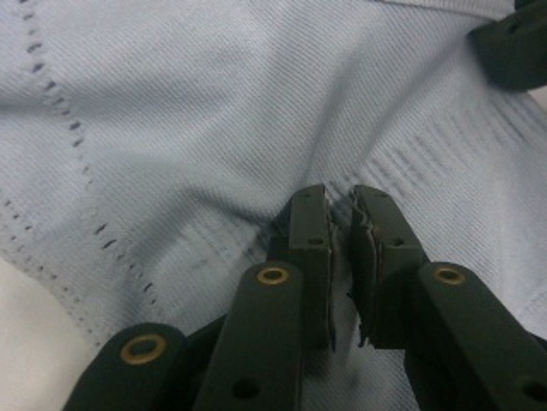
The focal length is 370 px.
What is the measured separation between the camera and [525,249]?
10.8cm

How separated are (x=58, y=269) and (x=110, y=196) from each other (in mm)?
20

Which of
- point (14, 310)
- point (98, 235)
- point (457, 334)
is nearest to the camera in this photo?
point (457, 334)

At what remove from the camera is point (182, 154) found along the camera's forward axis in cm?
9.1

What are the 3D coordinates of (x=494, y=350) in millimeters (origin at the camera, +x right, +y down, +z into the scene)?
(31, 20, 48)

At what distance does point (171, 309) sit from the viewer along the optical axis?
0.09 meters

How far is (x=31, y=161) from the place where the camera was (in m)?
0.09

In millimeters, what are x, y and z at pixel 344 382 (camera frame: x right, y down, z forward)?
(18, 44, 91)

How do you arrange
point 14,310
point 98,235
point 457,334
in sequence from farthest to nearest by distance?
1. point 14,310
2. point 98,235
3. point 457,334

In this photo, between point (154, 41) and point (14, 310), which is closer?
point (154, 41)

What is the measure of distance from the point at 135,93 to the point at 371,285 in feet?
0.23

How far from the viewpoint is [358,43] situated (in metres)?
0.10

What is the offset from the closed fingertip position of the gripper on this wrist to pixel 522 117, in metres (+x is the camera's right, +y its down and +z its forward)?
(0.062, -0.037, 0.003)

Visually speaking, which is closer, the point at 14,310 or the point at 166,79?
the point at 166,79

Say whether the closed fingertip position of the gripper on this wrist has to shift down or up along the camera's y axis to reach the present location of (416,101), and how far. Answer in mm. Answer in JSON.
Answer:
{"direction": "up", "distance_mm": 39}

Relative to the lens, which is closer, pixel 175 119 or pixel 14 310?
pixel 175 119

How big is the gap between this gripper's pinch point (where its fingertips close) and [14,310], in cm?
9.9

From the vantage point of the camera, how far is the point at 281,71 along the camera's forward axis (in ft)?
0.31

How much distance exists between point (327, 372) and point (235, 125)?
6.6 cm

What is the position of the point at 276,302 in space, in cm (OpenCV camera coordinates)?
(0.1, 1.6, 6.3)

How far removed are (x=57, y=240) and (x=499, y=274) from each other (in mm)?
116

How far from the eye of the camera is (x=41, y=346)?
11.4cm

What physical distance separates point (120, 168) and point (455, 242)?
9.0 cm

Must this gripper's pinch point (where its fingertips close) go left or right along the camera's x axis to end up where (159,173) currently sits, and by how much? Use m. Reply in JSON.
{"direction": "left", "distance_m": 0.046}

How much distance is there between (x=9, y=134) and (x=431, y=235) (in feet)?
0.35

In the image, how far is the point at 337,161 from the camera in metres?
0.10

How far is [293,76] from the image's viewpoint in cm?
9.6
